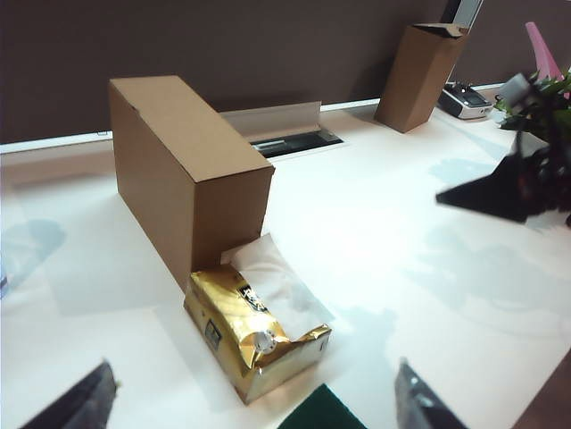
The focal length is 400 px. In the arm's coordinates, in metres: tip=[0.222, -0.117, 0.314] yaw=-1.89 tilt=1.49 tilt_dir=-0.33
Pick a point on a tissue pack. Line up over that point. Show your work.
Tissue pack: at (254, 352)
Spot straight below the gripper: below the image
Offset right in the image ≈ 0.007 m
Offset up in the image ≈ 0.185 m
Image right, in the arm's axes = (cos(yaw), sin(yaw)) = (cos(-1.89), sin(-1.89)) = (-0.314, -0.949)
Image up, in the arm's axes = (-sin(yaw), cos(yaw)) = (0.949, -0.314)
Move = offset right × image right + offset up × image up = 0.007 × (-0.314, -0.949) + 0.185 × (0.949, -0.314) = (0.173, -0.065) m
New position = tip + move = (0.222, -0.117) + (0.173, -0.065) = (0.395, -0.182) m
Distance to move = √(0.173² + (-0.065)²) = 0.185 m
Lined up before the move (within 0.02 m)? 0.185 ≥ 0.02, so no
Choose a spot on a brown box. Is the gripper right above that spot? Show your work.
Brown box: at (193, 182)
Spot straight below the gripper: below the image
Offset right in the image ≈ -0.071 m
Offset up in the image ≈ 0.272 m
Image right, in the arm's axes = (cos(yaw), sin(yaw)) = (cos(-1.89), sin(-1.89)) = (-0.314, -0.949)
Image up, in the arm's axes = (-sin(yaw), cos(yaw)) = (0.949, -0.314)
Move = offset right × image right + offset up × image up = -0.071 × (-0.314, -0.949) + 0.272 × (0.949, -0.314) = (0.280, -0.018) m
New position = tip + move = (0.222, -0.117) + (0.280, -0.018) = (0.502, -0.135) m
Distance to move = √(0.280² + (-0.018)²) = 0.281 m
Lined up (within 0.02 m)? 0.281 ≥ 0.02, so no
